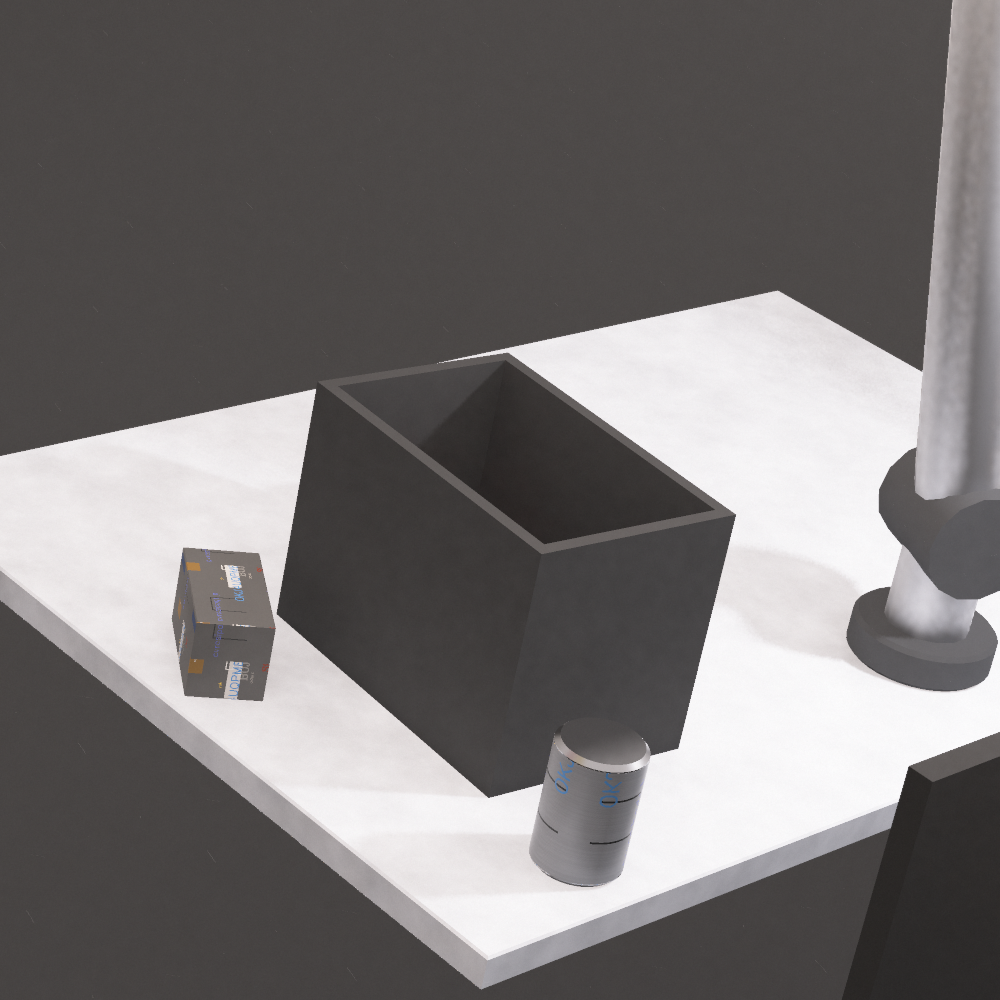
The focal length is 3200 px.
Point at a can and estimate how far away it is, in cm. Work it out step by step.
Position in the image: (589, 801)
Edges: (571, 884), (608, 720)
Apparent size = sqrt((608 - 571)**2 + (884 - 720)**2) = 168 px
Real size ~ 12.6 cm
Depth = focal length * real size / apparent size = 3200 * 12.6 / 168 = 240.0 cm
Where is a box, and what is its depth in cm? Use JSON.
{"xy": [223, 624], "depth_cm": 253.6}
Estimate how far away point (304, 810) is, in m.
2.45
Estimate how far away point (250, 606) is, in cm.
256.8
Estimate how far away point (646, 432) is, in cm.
316.7
